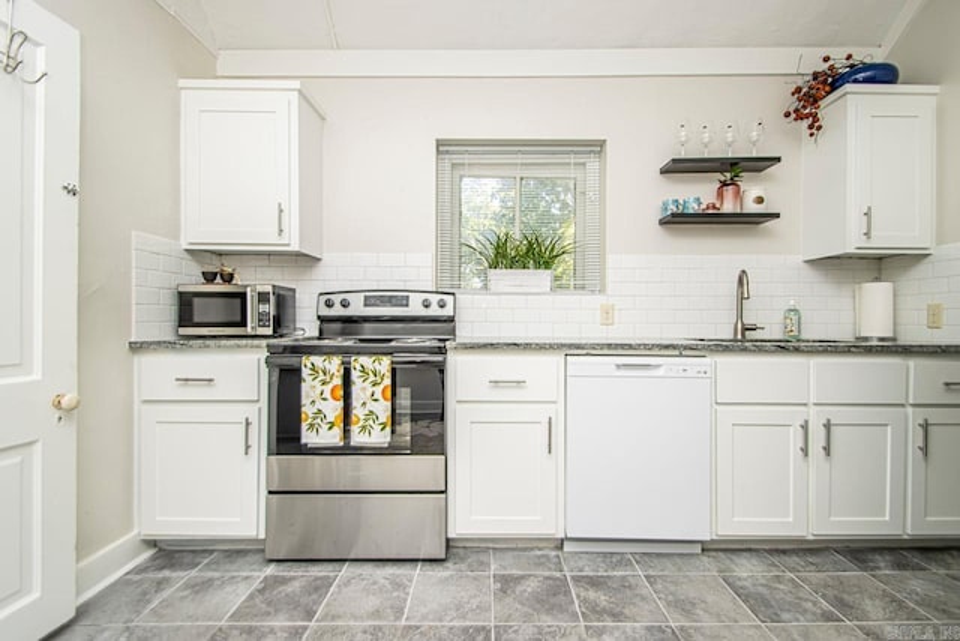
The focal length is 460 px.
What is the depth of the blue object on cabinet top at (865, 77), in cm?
234.8
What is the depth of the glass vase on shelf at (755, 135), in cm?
255.9
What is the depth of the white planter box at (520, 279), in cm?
269.1
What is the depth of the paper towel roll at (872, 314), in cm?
248.2
